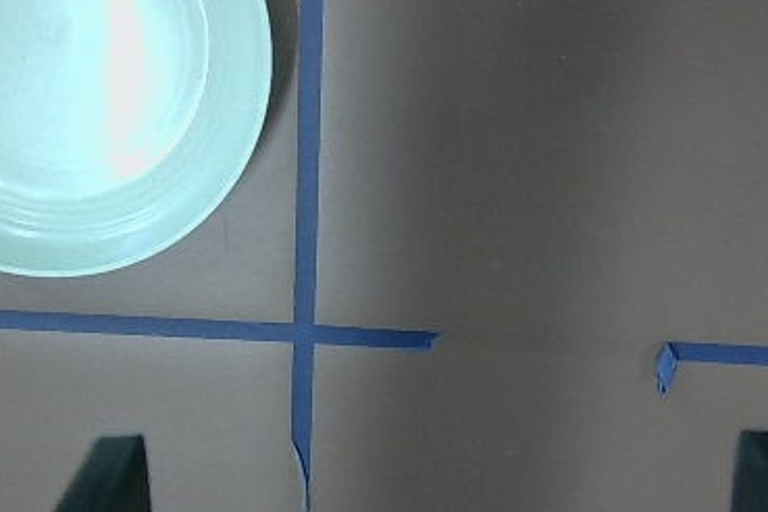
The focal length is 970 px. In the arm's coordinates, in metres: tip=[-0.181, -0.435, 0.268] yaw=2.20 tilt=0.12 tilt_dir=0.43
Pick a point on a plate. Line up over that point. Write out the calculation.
Plate: at (26, 19)
Where the gripper would land: (422, 108)
Offset right in the picture ≈ -0.163 m
Offset up in the picture ≈ 0.041 m
Picture right, in the arm's axes = (cos(yaw), sin(yaw)) = (cos(2.20), sin(2.20)) = (-0.589, 0.808)
Picture up, in the arm's axes = (-sin(yaw), cos(yaw)) = (-0.808, -0.589)
Move = offset right × picture right + offset up × picture up = -0.163 × (-0.589, 0.808) + 0.041 × (-0.808, -0.589) = (0.063, -0.156) m
Goal = tip + move = (-0.181, -0.435) + (0.063, -0.156) = (-0.118, -0.591) m
Distance to move = √(0.063² + (-0.156)²) = 0.168 m
Lined up before the move (within 0.02 m)? 0.168 ≥ 0.02, so no
